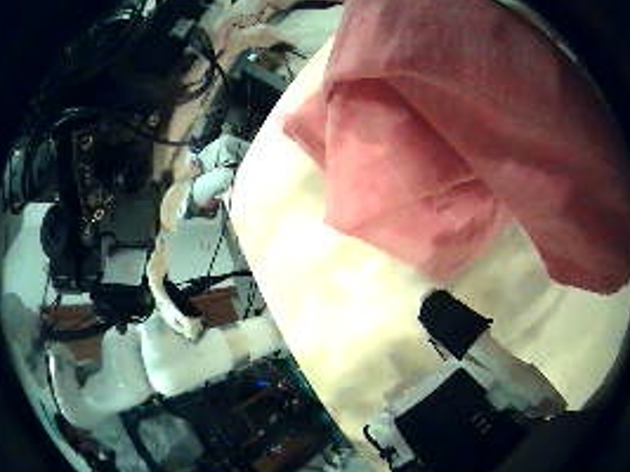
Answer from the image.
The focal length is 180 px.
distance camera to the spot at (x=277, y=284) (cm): 36
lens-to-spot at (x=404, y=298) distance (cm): 20
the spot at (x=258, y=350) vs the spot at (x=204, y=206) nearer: spot at (x=258, y=350)
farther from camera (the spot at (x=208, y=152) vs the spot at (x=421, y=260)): spot at (x=208, y=152)
